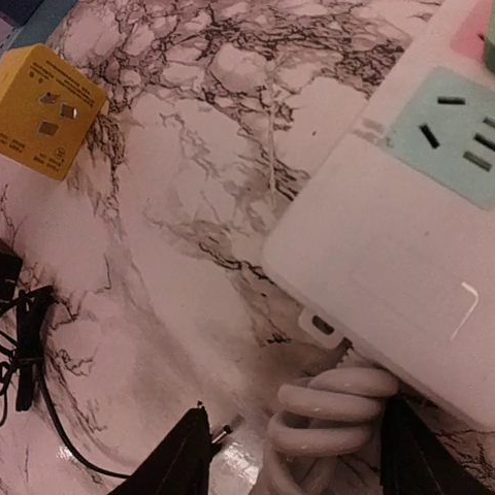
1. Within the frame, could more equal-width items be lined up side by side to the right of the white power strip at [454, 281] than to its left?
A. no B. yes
A
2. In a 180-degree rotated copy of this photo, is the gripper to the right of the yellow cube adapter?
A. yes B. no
B
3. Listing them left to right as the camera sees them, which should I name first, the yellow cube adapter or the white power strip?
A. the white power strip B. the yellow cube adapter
B
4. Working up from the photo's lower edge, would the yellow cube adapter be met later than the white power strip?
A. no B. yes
B
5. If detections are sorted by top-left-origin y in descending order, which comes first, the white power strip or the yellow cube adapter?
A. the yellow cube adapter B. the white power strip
B
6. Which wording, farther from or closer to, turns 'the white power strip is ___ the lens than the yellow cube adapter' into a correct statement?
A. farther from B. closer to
B
